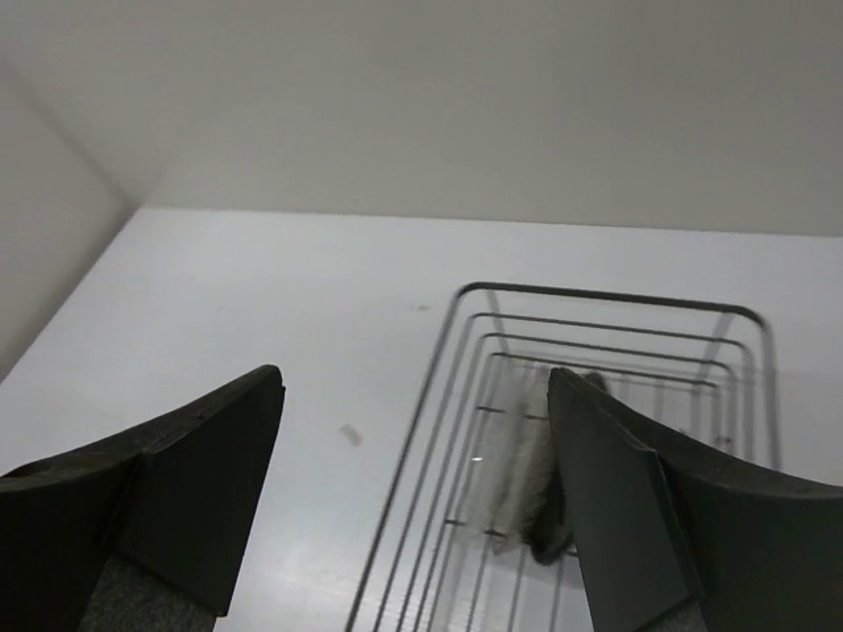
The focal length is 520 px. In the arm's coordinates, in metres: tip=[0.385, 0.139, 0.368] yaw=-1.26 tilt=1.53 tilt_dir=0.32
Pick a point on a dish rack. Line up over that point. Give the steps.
Dish rack: at (689, 362)
Where the gripper would land: (532, 591)
Error right in the picture ≈ 0.170 m
Error up in the picture ≈ 0.190 m
Picture right, in the arm's axes = (cos(yaw), sin(yaw)) = (cos(-1.26), sin(-1.26)) = (0.306, -0.952)
Picture up, in the arm's axes = (-sin(yaw), cos(yaw)) = (0.952, 0.306)
Move = error right * picture right + error up * picture up = 0.170 * (0.306, -0.952) + 0.190 * (0.952, 0.306) = (0.233, -0.104) m
Goal = tip + move = (0.385, 0.139) + (0.233, -0.104) = (0.618, 0.035) m
Distance to move = sqrt(0.233^2 + (-0.104)^2) = 0.255 m
Lined up before moving (within 0.02 m)? 0.255 >= 0.02, so no
